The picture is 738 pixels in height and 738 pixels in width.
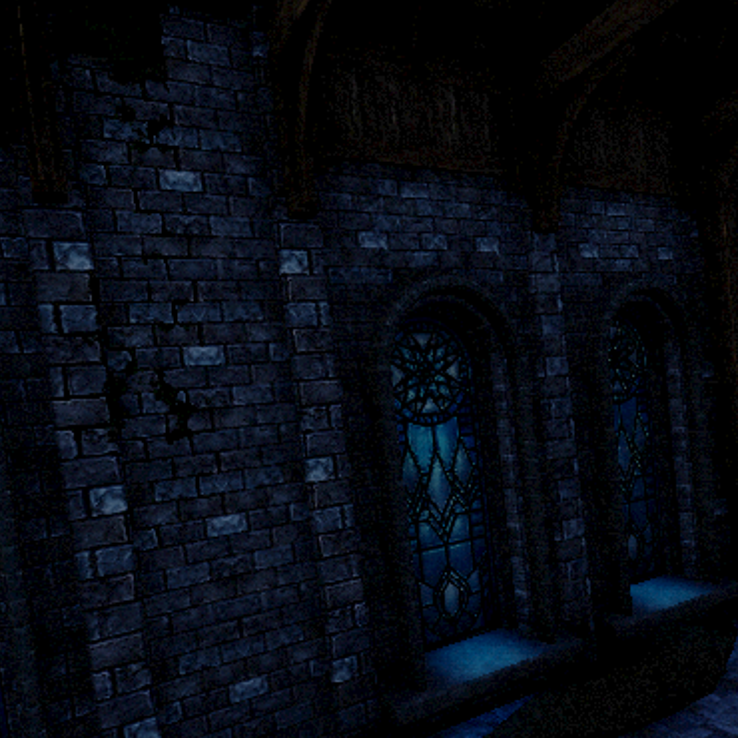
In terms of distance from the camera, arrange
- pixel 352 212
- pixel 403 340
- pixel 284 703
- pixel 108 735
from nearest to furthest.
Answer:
pixel 108 735, pixel 284 703, pixel 352 212, pixel 403 340

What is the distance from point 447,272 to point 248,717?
15.9 ft

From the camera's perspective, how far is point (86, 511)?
5101 mm

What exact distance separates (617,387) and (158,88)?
632cm

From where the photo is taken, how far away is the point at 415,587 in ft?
20.6

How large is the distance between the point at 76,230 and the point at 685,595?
7.94 m

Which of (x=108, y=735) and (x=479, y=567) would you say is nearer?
(x=108, y=735)

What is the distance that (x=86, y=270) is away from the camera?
5.39 m

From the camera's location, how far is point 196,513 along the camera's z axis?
552 cm

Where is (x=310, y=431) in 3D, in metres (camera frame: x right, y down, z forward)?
(-0.54, 0.62, 6.02)

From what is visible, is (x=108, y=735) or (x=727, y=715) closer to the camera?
(x=108, y=735)

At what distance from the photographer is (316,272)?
20.6 feet

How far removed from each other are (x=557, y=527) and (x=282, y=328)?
12.8 feet

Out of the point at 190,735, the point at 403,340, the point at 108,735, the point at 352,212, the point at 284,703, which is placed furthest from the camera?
the point at 403,340

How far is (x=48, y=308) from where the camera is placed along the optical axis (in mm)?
5230

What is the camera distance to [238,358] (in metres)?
5.89

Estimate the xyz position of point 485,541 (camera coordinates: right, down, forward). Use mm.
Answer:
(1389, 2061, 7277)

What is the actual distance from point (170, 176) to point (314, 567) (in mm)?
3678

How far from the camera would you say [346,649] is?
5856 millimetres

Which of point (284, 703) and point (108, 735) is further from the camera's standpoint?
point (284, 703)

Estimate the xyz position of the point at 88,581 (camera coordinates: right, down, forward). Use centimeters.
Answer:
(-221, 170, 502)

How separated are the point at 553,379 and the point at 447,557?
7.94ft

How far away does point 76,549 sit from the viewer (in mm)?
5027
